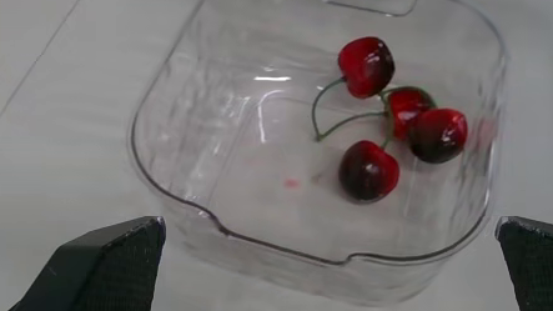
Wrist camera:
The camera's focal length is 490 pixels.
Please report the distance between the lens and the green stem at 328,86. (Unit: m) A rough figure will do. 0.31 m.
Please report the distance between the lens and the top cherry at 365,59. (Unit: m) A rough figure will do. 0.26 m.
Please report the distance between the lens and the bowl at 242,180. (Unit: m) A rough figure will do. 0.27 m.
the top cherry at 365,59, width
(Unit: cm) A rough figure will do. 3 cm.
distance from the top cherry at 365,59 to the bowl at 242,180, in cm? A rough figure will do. 9 cm.
